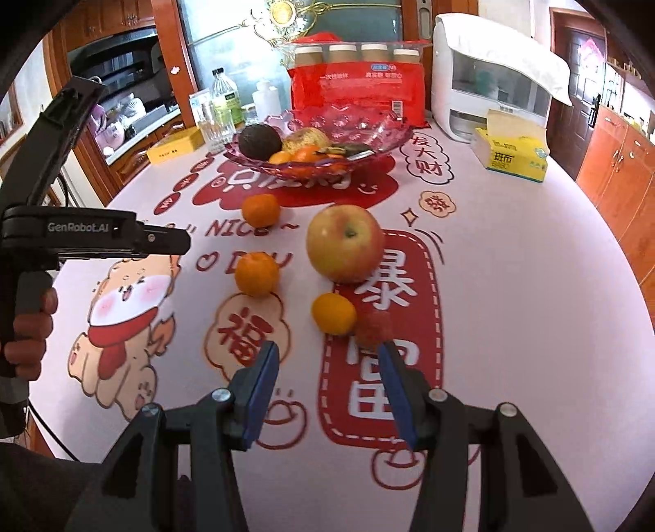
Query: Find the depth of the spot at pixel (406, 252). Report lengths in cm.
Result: roughly 24.0cm
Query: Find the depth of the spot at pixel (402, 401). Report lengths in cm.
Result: roughly 7.7cm
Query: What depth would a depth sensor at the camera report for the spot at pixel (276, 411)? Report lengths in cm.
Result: roughly 16.3cm
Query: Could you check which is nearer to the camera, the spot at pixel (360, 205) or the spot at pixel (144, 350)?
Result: the spot at pixel (144, 350)
